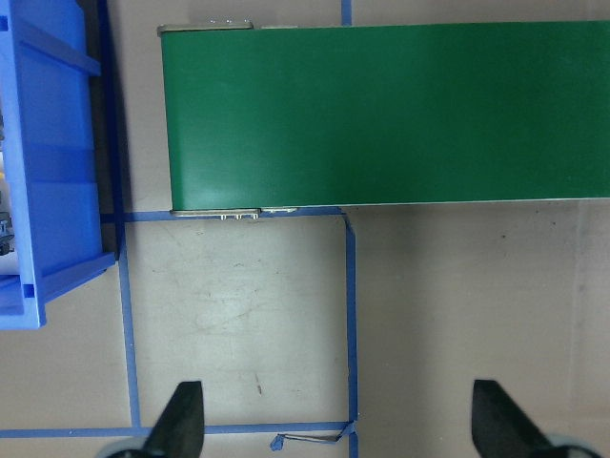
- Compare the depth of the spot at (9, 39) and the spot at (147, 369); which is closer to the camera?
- The spot at (9, 39)
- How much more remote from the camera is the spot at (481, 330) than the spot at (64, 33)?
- About 9 centimeters
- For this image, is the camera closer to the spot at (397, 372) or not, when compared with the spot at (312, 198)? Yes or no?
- No
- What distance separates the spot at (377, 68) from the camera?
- About 38 centimeters
